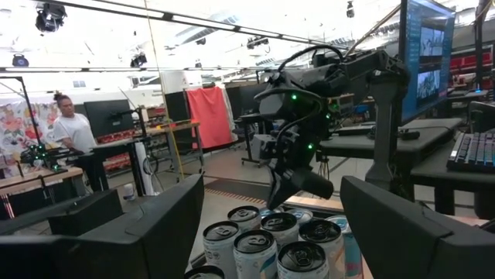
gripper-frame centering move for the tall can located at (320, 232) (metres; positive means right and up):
(0.082, -0.167)
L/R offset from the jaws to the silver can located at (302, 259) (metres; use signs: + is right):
0.047
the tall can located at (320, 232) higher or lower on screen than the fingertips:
lower
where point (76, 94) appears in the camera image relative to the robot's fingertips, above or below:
above
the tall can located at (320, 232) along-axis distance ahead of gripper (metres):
0.170
